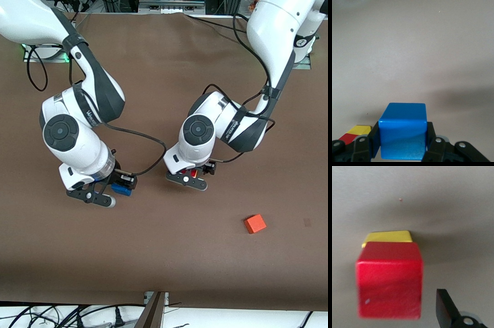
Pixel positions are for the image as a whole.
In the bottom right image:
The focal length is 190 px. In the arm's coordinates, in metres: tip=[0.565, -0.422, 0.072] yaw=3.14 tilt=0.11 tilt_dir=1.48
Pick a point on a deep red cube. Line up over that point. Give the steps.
Deep red cube: pixel (390, 285)
Going straight down, the gripper lands at: (380, 293)
Error right in the picture ~ 0.009 m
Error up in the picture ~ 0.015 m
Picture right, in the arm's axes = (cos(yaw), sin(yaw)) = (cos(3.14), sin(3.14)) = (-1.000, 0.002)
Picture up, in the arm's axes = (-sin(yaw), cos(yaw)) = (-0.002, -1.000)
Move = error right * picture right + error up * picture up = 0.009 * (-1.000, 0.002) + 0.015 * (-0.002, -1.000) = (-0.009, -0.015) m
Goal = tip + move = (0.565, -0.422) + (-0.009, -0.015) = (0.556, -0.437) m
Length of the move = sqrt((-0.009)**2 + (-0.015)**2) = 0.017 m
Lined up before moving (within 0.02 m)? 0.017 < 0.02, so yes
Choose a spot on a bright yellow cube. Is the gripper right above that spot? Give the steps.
Bright yellow cube: pixel (388, 236)
Going straight down, the gripper lands at: (380, 293)
Error right in the picture ~ 0.006 m
Error up in the picture ~ 0.030 m
Picture right, in the arm's axes = (cos(yaw), sin(yaw)) = (cos(3.14), sin(3.14)) = (-1.000, 0.002)
Picture up, in the arm's axes = (-sin(yaw), cos(yaw)) = (-0.002, -1.000)
Move = error right * picture right + error up * picture up = 0.006 * (-1.000, 0.002) + 0.030 * (-0.002, -1.000) = (-0.006, -0.030) m
Goal = tip + move = (0.565, -0.422) + (-0.006, -0.030) = (0.559, -0.452) m
Length of the move = sqrt((-0.006)**2 + (-0.030)**2) = 0.031 m
Lined up (within 0.02 m)? 0.031 >= 0.02, so no
